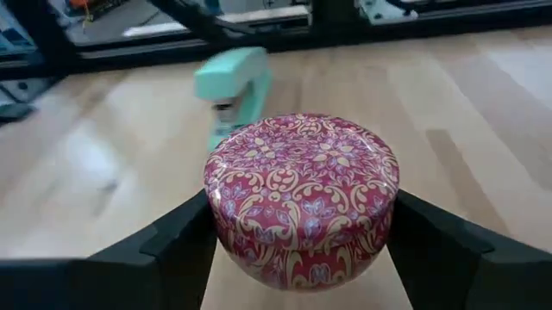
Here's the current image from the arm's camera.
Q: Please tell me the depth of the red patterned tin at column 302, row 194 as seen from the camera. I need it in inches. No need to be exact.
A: Around 3 inches.
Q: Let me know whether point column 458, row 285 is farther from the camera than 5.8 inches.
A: no
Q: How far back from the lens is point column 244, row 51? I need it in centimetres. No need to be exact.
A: It's 21 centimetres away.
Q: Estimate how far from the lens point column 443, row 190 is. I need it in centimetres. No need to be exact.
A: It's 16 centimetres away.
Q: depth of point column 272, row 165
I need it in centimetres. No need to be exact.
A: That's 9 centimetres.
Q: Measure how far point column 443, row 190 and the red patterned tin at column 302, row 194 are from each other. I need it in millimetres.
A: About 116 millimetres.
